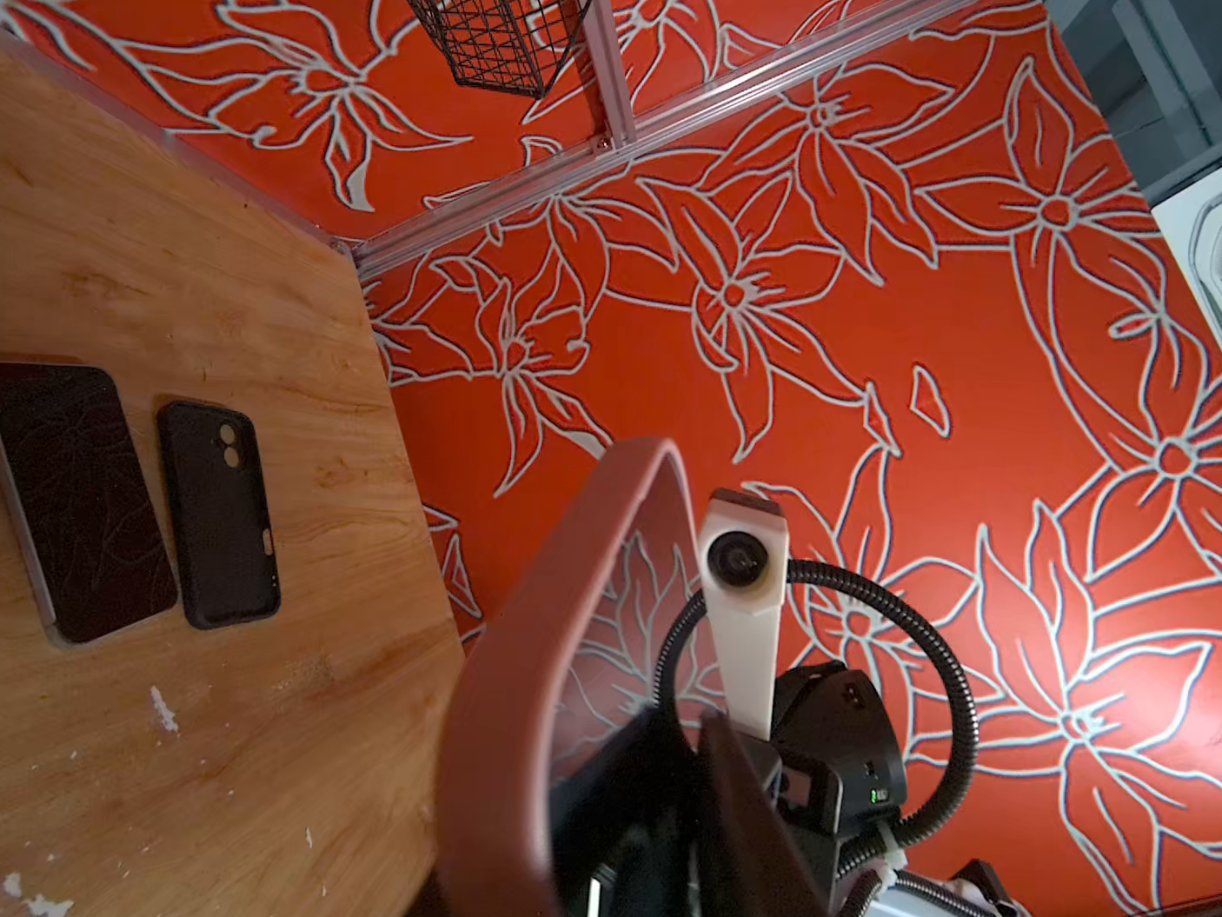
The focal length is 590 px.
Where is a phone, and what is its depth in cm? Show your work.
Pixel: (54, 421)
Endpoints: (36, 363), (117, 629)
Span in the image = sqrt((117 - 36)^2 + (629 - 363)^2) = 278 px
Actual span ≈ 14.6 cm
Distance = focal length * actual span / span in the image = 590 * 14.6 / 278 = 31.0 cm
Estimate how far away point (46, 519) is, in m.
0.304
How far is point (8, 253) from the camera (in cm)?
34.1
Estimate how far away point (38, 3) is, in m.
0.405
